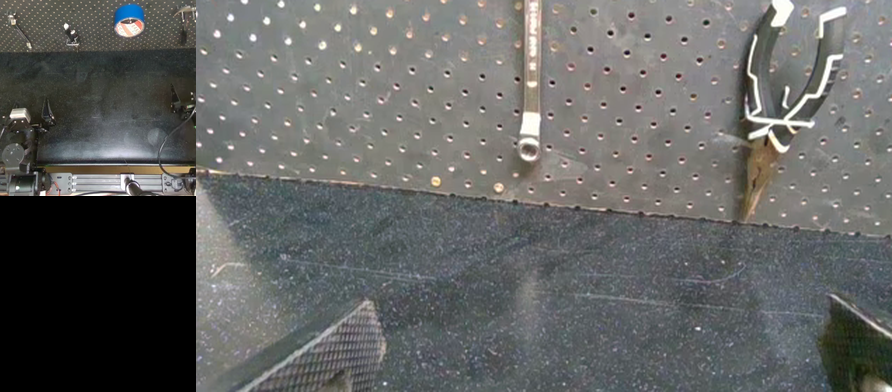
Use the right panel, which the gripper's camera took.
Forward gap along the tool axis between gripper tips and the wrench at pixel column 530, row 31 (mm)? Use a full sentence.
The axial distance from the jaws to the wrench at pixel column 530, row 31 is 244 millimeters.
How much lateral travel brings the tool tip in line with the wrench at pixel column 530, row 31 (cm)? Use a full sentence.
Compared with the fingertips, the wrench at pixel column 530, row 31 sits off to the side by 5.6 centimeters left.
